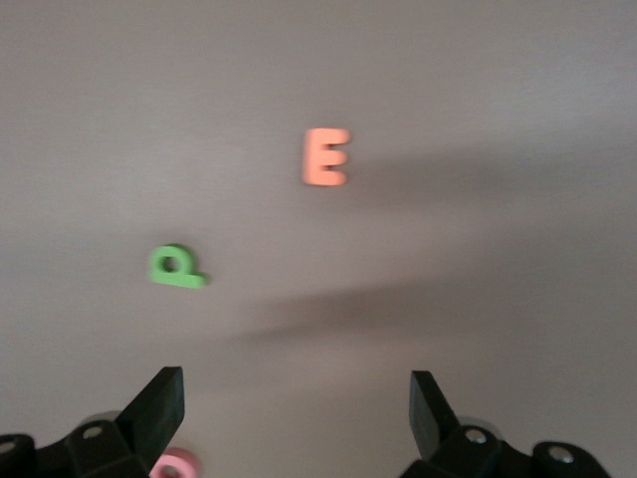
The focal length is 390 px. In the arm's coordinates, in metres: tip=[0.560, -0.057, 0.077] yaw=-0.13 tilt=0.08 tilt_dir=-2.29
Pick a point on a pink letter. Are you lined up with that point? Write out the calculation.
Pink letter: pixel (176, 464)
Spot straight below the gripper: (311, 320)
Offset right in the picture ≈ -0.097 m
Offset up in the picture ≈ -0.107 m
Picture right, in the arm's axes = (cos(yaw), sin(yaw)) = (cos(-0.13), sin(-0.13)) = (0.992, -0.130)
Picture up, in the arm's axes = (-sin(yaw), cos(yaw)) = (0.130, 0.992)
Move = offset right × picture right + offset up × picture up = -0.097 × (0.992, -0.130) + (-0.107) × (0.130, 0.992) = (-0.110, -0.094) m
Goal = tip + move = (0.560, -0.057) + (-0.110, -0.094) = (0.450, -0.151) m
Distance to move = √((-0.110)² + (-0.094)²) = 0.145 m
Lined up (within 0.02 m)? 0.145 ≥ 0.02, so no
